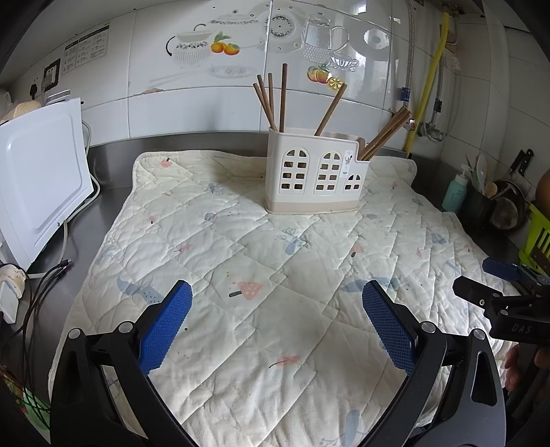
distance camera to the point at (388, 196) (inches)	20
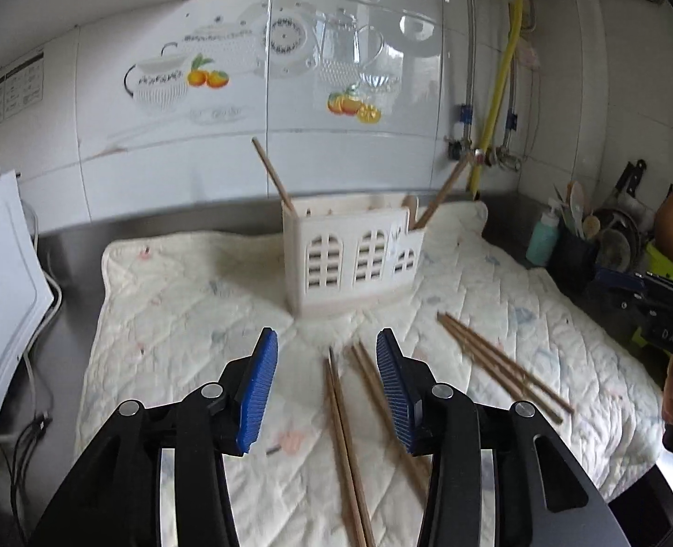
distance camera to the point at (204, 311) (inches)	15
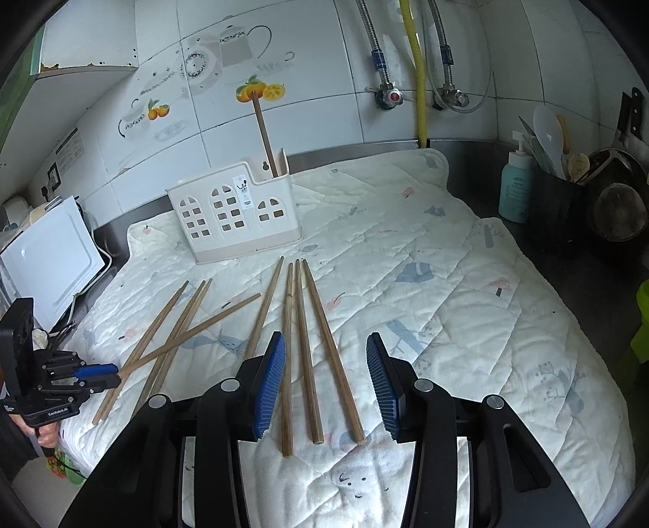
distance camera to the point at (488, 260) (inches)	10
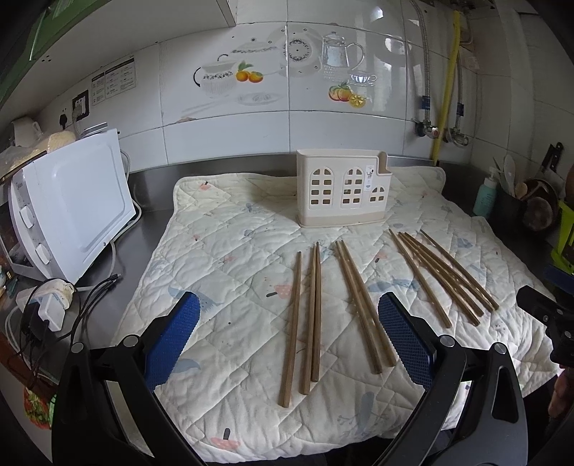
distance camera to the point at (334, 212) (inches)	17
